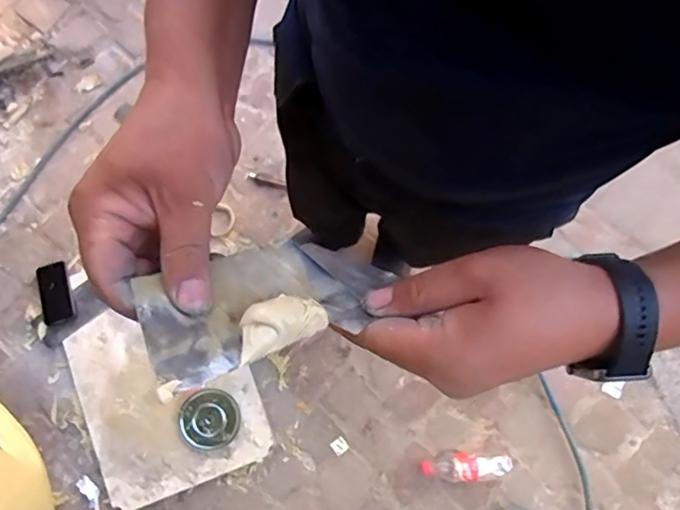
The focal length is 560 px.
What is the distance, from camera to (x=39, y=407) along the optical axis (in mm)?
1316

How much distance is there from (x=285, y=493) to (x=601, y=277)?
1206 millimetres

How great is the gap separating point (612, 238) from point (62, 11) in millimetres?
1614

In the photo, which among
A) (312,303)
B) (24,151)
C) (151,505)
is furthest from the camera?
(24,151)

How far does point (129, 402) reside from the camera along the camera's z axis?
1.314m

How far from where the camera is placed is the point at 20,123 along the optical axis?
1.478m

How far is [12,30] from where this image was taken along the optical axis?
1503mm

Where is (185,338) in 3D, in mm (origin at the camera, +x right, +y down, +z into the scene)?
(-78, 42, 281)

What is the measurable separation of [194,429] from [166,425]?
66 mm

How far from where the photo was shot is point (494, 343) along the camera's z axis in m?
0.290

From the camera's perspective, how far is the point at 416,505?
136.6 centimetres

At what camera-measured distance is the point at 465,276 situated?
0.987ft

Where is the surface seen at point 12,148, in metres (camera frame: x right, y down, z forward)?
(-0.856, -0.279, 1.458)

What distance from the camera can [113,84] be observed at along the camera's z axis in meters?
1.507

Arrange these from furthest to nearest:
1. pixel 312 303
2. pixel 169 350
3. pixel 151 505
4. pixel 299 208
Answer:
1. pixel 151 505
2. pixel 299 208
3. pixel 312 303
4. pixel 169 350

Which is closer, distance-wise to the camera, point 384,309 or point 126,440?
point 384,309

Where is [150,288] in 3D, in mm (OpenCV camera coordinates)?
(-101, 18, 298)

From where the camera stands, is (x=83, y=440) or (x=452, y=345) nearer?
(x=452, y=345)

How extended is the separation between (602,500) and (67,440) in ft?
4.306

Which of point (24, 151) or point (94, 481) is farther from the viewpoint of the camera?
point (24, 151)

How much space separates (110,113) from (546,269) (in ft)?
4.742

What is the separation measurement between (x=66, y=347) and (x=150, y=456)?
0.331 metres

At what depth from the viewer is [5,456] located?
98.1 cm
